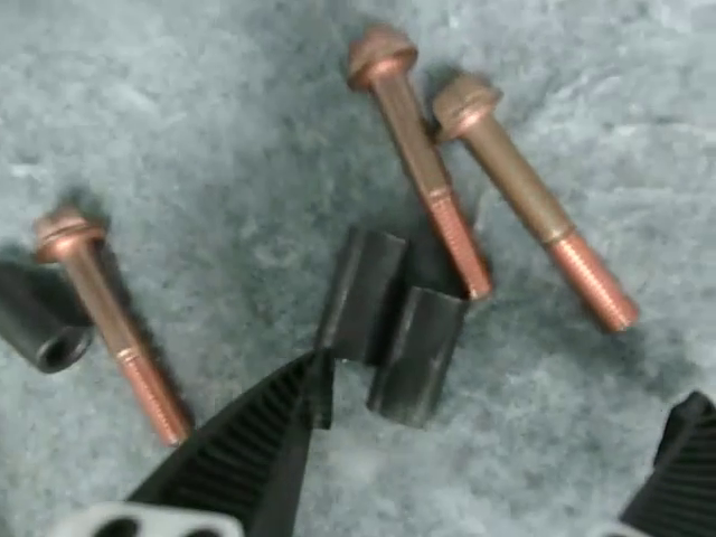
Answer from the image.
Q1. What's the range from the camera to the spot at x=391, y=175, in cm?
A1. 14.1

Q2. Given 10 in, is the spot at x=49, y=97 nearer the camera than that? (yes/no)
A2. Yes

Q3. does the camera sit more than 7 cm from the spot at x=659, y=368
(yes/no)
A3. Yes

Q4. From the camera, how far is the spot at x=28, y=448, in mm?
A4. 156

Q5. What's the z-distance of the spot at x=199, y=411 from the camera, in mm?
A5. 147

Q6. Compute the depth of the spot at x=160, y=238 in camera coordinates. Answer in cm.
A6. 15.2

